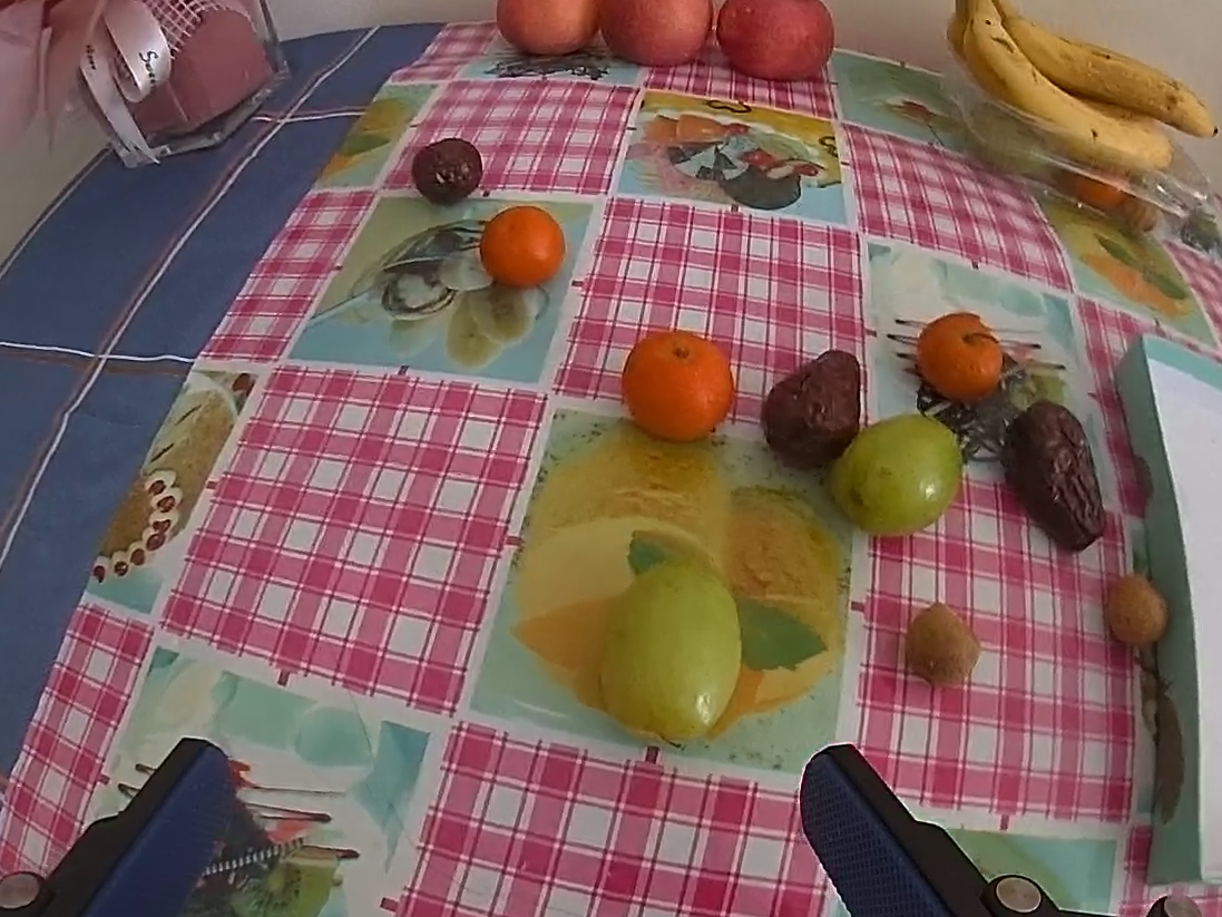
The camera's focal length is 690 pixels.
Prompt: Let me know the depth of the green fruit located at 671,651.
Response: It's roughly 0.175 metres from the lens.

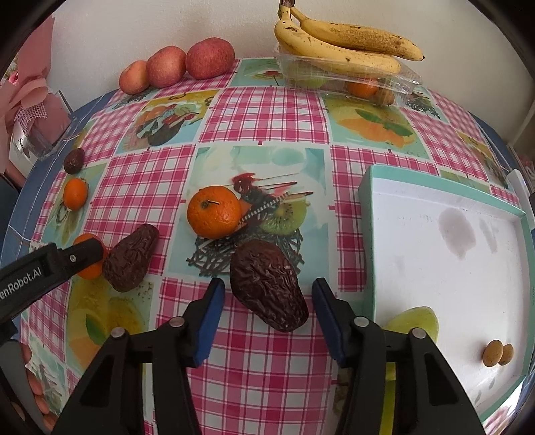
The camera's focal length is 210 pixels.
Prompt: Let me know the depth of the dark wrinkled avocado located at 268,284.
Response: It's roughly 0.099 metres from the lens.

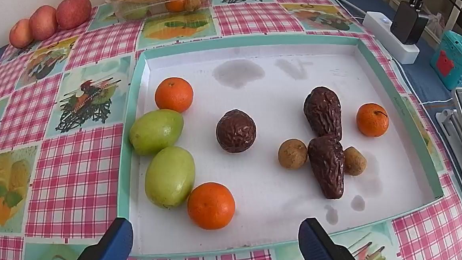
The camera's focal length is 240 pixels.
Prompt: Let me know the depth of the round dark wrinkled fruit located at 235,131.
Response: It's roughly 0.198 metres from the lens.

